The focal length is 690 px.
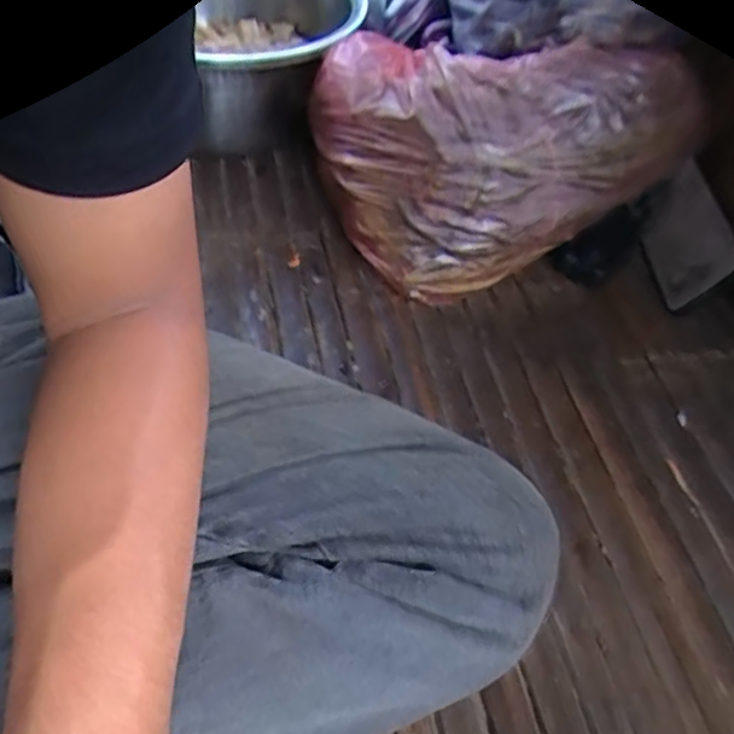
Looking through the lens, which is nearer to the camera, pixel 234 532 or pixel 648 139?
pixel 234 532

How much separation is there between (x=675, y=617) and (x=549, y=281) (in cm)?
30.5

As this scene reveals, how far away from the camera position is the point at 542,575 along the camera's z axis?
0.320 m

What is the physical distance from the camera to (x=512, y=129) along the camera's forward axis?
20.87 inches

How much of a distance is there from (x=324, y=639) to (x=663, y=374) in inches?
15.79

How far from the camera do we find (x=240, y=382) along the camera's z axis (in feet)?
1.176

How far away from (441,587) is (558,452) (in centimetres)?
24.2

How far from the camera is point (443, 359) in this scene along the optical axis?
0.557 metres

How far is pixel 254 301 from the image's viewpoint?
583 millimetres

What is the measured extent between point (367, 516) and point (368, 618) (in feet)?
0.138

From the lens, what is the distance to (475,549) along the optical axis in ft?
1.013

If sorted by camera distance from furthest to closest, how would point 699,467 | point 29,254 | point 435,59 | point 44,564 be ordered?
1. point 435,59
2. point 699,467
3. point 29,254
4. point 44,564

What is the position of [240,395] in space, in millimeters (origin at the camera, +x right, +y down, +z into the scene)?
(-64, 14, 352)

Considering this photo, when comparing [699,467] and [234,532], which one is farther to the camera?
[699,467]

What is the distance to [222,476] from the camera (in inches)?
12.47

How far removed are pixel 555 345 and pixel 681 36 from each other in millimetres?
287

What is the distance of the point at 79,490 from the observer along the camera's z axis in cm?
25.5

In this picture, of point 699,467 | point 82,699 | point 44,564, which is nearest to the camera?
point 82,699

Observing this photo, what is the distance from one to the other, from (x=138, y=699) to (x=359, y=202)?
449mm

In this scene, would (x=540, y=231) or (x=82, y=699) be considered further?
(x=540, y=231)

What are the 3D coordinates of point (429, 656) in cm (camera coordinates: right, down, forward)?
(2.7, 12.4, 29.8)

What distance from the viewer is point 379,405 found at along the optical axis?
0.365 m

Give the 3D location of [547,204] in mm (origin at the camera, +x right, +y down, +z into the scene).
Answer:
(145, -130, 556)
